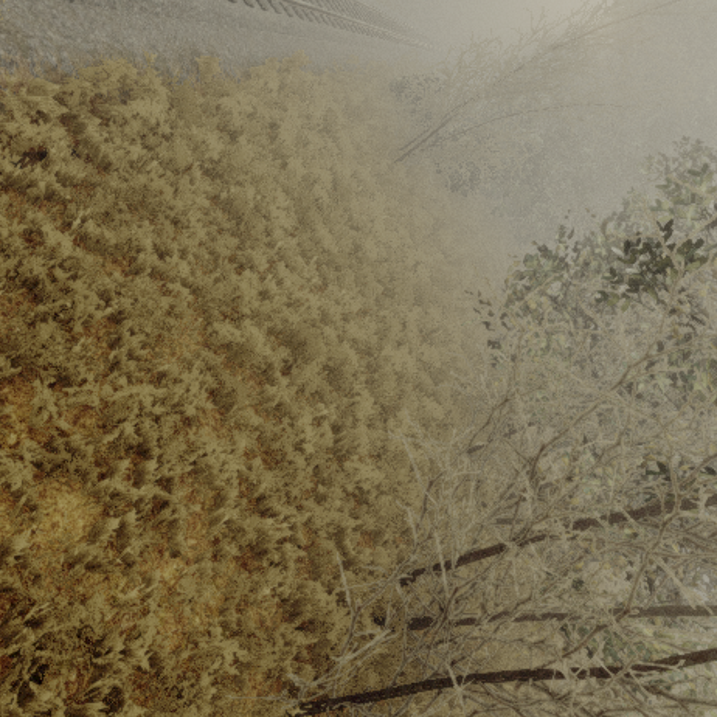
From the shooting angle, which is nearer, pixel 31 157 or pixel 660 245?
pixel 660 245

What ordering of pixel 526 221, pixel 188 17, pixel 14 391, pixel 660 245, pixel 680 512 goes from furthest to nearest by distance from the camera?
pixel 526 221, pixel 188 17, pixel 660 245, pixel 14 391, pixel 680 512

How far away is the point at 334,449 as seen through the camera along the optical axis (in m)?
8.01

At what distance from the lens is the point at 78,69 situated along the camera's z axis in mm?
6512

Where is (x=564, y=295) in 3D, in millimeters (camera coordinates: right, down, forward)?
(4298, -1363, 10439)

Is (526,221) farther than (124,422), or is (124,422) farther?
(526,221)

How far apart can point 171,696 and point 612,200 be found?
2850cm

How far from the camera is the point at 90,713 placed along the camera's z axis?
3.90m

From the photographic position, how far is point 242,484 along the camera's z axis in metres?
6.32

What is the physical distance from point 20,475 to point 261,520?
264 cm

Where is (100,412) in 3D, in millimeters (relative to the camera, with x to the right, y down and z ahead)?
(-2615, 520, 5008)

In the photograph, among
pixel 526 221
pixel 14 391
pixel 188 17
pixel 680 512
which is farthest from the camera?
pixel 526 221

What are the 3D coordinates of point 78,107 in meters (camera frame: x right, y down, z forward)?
(-3.63, -3.27, 6.12)

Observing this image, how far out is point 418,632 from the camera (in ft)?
24.1

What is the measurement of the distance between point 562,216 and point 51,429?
3001cm

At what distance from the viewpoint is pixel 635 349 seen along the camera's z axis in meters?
8.80

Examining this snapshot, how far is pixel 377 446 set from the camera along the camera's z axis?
842 centimetres

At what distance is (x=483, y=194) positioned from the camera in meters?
30.1

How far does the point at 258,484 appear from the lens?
627 centimetres

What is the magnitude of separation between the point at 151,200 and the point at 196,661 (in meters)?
5.46

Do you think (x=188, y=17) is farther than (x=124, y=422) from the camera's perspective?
Yes

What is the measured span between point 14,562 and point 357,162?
44.9 feet

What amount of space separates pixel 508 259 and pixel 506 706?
24761mm
